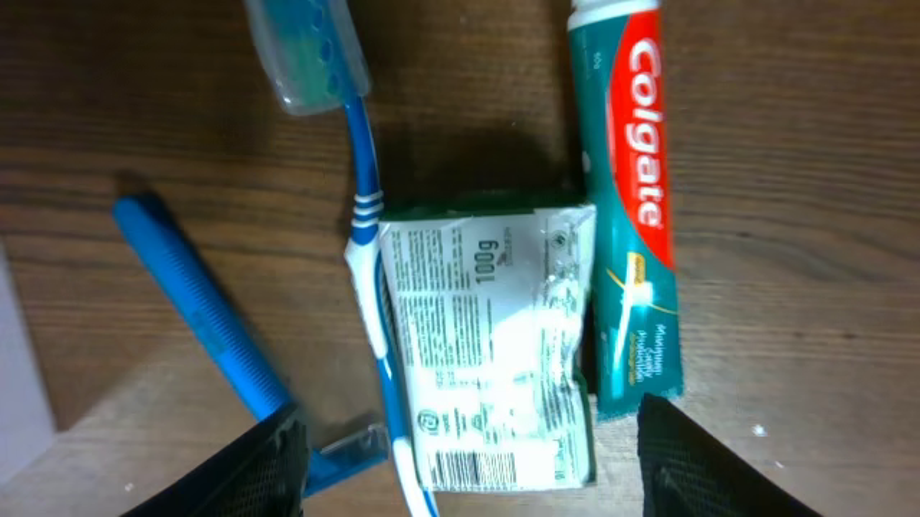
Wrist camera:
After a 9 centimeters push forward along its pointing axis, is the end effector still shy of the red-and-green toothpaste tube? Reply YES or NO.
NO

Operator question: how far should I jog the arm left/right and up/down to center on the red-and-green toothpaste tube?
right by 3.8 centimeters, up by 7.3 centimeters

